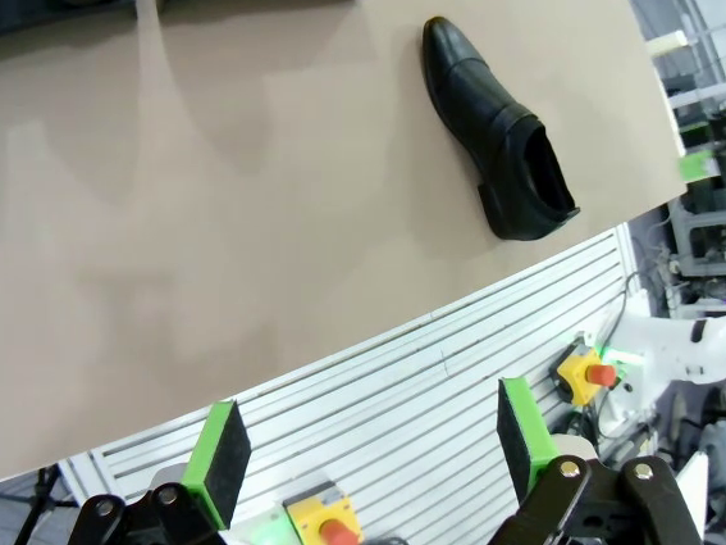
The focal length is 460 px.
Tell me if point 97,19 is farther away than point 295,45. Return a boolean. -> false
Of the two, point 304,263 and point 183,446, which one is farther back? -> point 183,446
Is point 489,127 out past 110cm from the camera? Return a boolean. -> false
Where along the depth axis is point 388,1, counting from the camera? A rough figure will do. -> 47cm
